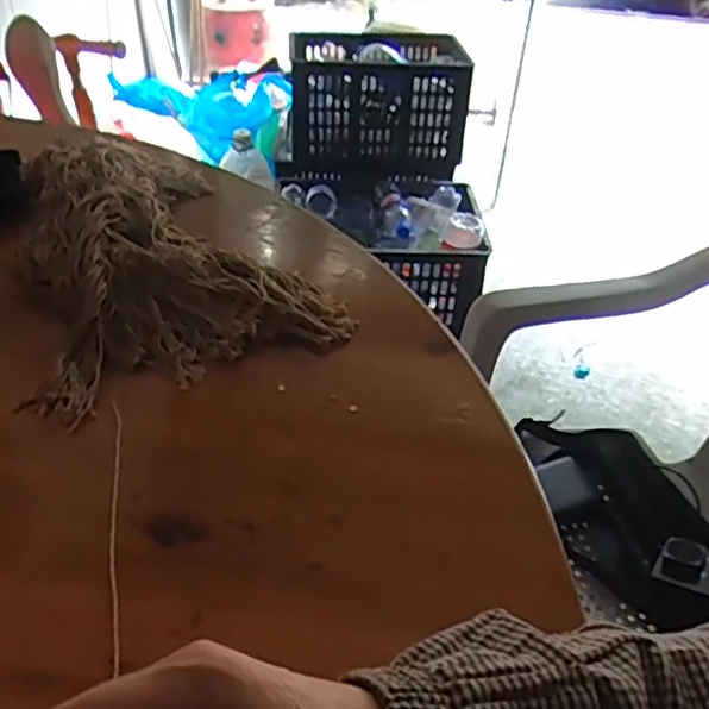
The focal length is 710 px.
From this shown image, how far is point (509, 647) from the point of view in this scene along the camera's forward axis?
289 mm

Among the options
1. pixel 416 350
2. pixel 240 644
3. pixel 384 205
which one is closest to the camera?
pixel 240 644

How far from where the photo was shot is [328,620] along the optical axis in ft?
1.248

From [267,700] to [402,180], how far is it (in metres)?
1.599

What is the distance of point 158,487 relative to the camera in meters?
0.437

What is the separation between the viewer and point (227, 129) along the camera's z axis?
212.8 centimetres

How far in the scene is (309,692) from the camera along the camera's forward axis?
0.746ft

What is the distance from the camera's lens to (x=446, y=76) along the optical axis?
1.625 m

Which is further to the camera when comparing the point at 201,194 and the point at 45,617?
the point at 201,194

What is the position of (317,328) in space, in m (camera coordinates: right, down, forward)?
(-0.029, -0.020, 0.548)

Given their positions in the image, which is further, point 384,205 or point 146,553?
point 384,205

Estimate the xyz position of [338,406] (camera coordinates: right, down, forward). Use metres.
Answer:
(-0.011, 0.036, 0.501)

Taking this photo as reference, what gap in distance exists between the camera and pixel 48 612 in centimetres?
37.3

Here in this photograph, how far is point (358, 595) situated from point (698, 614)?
0.554m

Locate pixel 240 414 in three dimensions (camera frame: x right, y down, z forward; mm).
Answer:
(-78, 41, 491)

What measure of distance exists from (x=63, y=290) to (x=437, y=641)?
389 millimetres

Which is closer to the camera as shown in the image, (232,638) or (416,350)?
(232,638)

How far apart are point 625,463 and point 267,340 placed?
590mm

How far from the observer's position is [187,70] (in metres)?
2.582

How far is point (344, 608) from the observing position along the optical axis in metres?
0.387

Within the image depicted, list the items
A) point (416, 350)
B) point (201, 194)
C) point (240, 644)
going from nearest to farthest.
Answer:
point (240, 644) → point (416, 350) → point (201, 194)

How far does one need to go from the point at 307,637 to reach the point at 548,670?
0.146 m

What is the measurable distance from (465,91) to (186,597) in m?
1.496
